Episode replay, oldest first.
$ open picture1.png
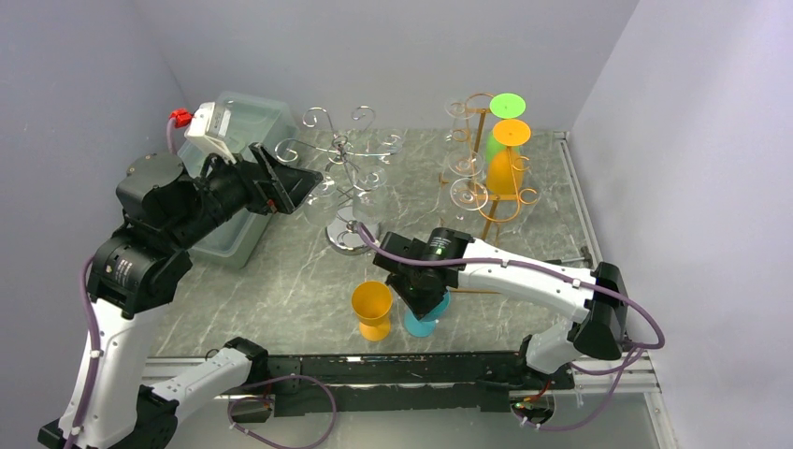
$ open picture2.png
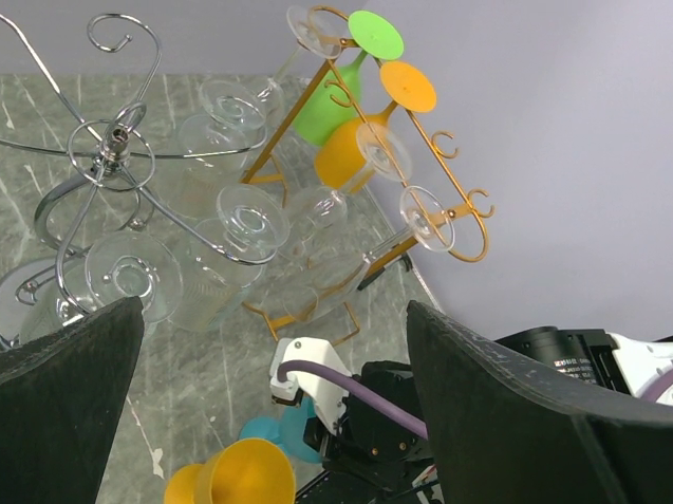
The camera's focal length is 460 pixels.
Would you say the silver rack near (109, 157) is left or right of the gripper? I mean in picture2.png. left
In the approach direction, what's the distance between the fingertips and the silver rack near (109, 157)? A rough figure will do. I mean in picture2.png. approx. 16 centimetres
